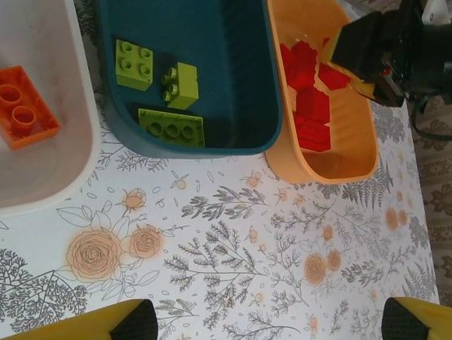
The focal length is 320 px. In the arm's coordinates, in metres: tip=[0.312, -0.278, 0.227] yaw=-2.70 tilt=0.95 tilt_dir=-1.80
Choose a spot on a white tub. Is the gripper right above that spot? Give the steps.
White tub: pixel (48, 176)
Going straight down, the gripper lands at: (95, 290)
Offset right in the image ≈ -0.042 m
Offset up in the image ≈ 0.084 m
Image right, in the arm's axes = (cos(yaw), sin(yaw)) = (cos(-2.70), sin(-2.70)) = (-0.904, -0.427)
Image up, in the arm's axes = (-sin(yaw), cos(yaw)) = (0.427, -0.904)
Move = offset right × image right + offset up × image up = -0.042 × (-0.904, -0.427) + 0.084 × (0.427, -0.904) = (0.074, -0.058) m
Target = tip + move = (0.312, -0.278) + (0.074, -0.058) = (0.386, -0.336) m
Distance to move = √(0.074² + (-0.058)²) = 0.094 m
Lined up (within 0.02 m)? 0.094 ≥ 0.02, so no
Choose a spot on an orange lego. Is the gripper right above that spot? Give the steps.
Orange lego: pixel (24, 106)
Going straight down, the gripper lands at: (95, 290)
Offset right in the image ≈ -0.064 m
Offset up in the image ≈ 0.125 m
Image right, in the arm's axes = (cos(yaw), sin(yaw)) = (cos(-2.70), sin(-2.70)) = (-0.904, -0.427)
Image up, in the arm's axes = (-sin(yaw), cos(yaw)) = (0.427, -0.904)
Move = offset right × image right + offset up × image up = -0.064 × (-0.904, -0.427) + 0.125 × (0.427, -0.904) = (0.111, -0.086) m
Target = tip + move = (0.312, -0.278) + (0.111, -0.086) = (0.423, -0.364) m
Distance to move = √(0.111² + (-0.086)²) = 0.140 m
Lined up (within 0.02 m)? 0.140 ≥ 0.02, so no
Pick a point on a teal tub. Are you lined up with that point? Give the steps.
Teal tub: pixel (244, 82)
Going straight down, the gripper lands at: (95, 290)
Offset right in the image ≈ 0.120 m
Offset up in the image ≈ 0.214 m
Image right, in the arm's axes = (cos(yaw), sin(yaw)) = (cos(-2.70), sin(-2.70)) = (-0.904, -0.427)
Image up, in the arm's axes = (-sin(yaw), cos(yaw)) = (0.427, -0.904)
Move = offset right × image right + offset up × image up = 0.120 × (-0.904, -0.427) + 0.214 × (0.427, -0.904) = (-0.017, -0.245) m
Target = tip + move = (0.312, -0.278) + (-0.017, -0.245) = (0.295, -0.523) m
Distance to move = √((-0.017)² + (-0.245)²) = 0.246 m
Lined up (within 0.02 m)? 0.246 ≥ 0.02, so no
